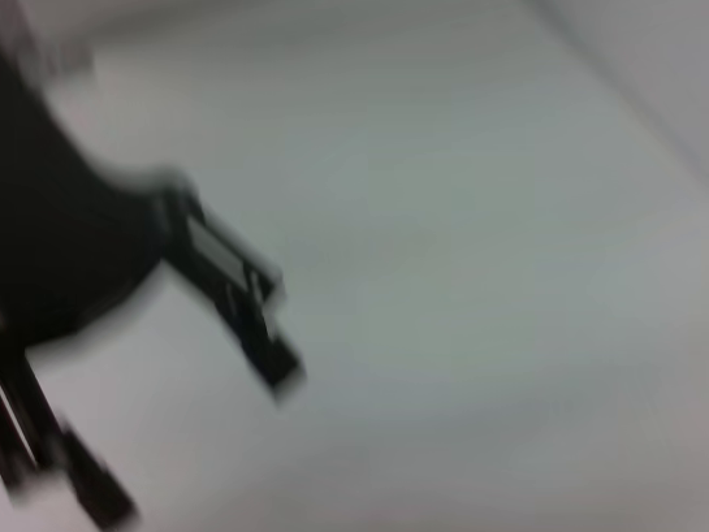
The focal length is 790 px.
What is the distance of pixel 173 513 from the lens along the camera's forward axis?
1.338 ft

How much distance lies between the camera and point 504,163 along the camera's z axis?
563mm

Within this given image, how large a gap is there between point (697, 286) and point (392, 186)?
21.2 cm

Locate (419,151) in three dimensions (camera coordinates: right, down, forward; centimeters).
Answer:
(4.8, -8.5, 58.3)

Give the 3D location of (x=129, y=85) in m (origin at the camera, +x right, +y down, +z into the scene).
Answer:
(-0.192, -0.154, 0.684)

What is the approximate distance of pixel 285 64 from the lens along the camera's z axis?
683mm

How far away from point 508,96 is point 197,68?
27.2 cm

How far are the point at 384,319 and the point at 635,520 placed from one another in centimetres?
17.9

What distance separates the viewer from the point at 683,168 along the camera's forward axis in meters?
0.523

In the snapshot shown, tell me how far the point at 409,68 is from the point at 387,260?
0.218 meters

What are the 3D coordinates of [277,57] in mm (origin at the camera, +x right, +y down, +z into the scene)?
(-66, -181, 691)

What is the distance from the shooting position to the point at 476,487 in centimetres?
39.6

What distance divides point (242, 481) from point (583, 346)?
0.667 feet

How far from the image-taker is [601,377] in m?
0.431

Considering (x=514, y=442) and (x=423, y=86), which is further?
(x=423, y=86)

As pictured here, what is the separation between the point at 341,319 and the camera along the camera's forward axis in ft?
1.582

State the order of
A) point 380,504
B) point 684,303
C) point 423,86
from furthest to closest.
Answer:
point 423,86, point 684,303, point 380,504

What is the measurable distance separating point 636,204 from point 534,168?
0.249ft

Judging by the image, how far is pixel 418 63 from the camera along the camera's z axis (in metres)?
0.661

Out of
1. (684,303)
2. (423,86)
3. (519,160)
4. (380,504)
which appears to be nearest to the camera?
(380,504)

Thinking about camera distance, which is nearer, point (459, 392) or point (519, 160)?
point (459, 392)

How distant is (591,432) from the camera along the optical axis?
0.409m

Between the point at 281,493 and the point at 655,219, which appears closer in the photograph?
the point at 281,493
